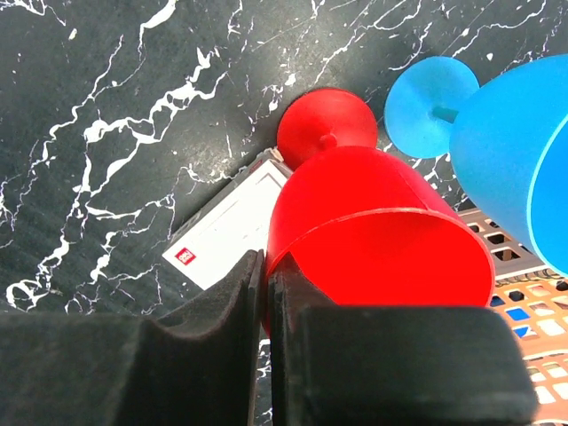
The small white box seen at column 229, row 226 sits 0.254 m from the camera.
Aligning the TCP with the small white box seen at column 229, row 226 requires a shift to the left.
